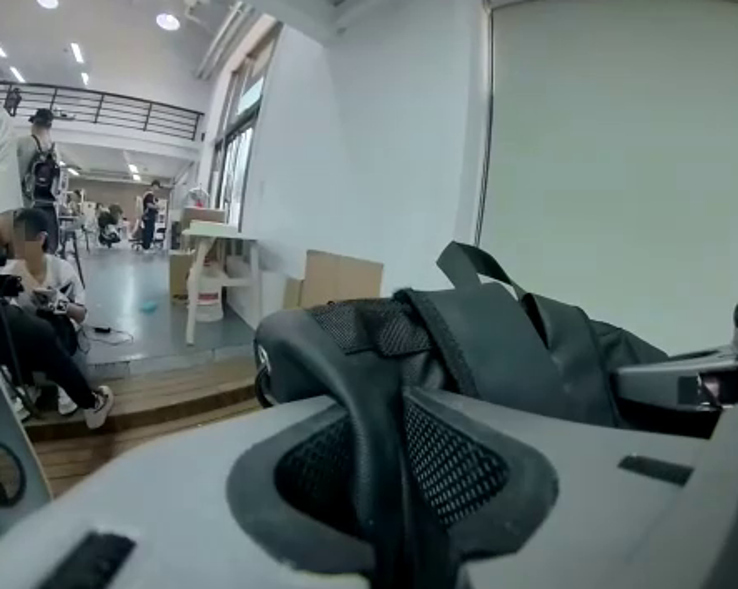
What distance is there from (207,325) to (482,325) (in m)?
2.217

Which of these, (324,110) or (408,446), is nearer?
(408,446)

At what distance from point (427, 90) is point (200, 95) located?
6.695 metres

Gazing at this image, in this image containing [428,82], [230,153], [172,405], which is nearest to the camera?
[428,82]

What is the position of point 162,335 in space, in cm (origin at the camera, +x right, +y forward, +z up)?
(-149.5, 156.1, -32.7)

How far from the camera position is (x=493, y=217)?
1022 millimetres

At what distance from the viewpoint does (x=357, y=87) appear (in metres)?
1.244

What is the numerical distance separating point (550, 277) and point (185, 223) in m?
3.252

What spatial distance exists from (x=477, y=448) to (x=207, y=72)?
754.5 centimetres

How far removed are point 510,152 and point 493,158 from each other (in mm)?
83

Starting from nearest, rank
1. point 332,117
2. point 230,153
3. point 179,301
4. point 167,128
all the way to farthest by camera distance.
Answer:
point 332,117 < point 179,301 < point 230,153 < point 167,128

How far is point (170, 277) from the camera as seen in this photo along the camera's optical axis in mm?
2107

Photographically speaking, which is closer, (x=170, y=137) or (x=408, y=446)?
(x=408, y=446)

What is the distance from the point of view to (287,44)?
1864mm

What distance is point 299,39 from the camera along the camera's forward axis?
1.698 m

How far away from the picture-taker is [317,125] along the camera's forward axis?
5.016ft

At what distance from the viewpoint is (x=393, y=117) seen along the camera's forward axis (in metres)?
1.094

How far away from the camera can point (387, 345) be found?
11.1 centimetres

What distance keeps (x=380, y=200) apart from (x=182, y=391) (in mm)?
1486

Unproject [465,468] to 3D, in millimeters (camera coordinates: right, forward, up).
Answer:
(30, 71, -57)

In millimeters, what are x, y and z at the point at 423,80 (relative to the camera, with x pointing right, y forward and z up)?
(256, 944, 1027)

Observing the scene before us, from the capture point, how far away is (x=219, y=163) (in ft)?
13.672

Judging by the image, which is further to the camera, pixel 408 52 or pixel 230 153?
pixel 230 153
